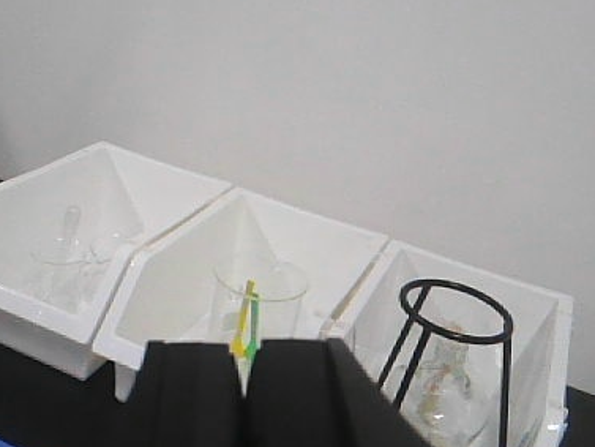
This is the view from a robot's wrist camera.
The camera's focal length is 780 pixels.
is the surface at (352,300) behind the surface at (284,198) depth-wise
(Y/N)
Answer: N
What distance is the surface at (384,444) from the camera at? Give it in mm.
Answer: 89
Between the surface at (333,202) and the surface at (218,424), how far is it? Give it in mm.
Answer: 693
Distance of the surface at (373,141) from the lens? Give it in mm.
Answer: 750
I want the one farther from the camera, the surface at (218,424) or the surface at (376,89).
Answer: surface at (376,89)
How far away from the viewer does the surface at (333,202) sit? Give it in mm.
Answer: 785
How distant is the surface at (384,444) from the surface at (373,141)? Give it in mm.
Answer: 671
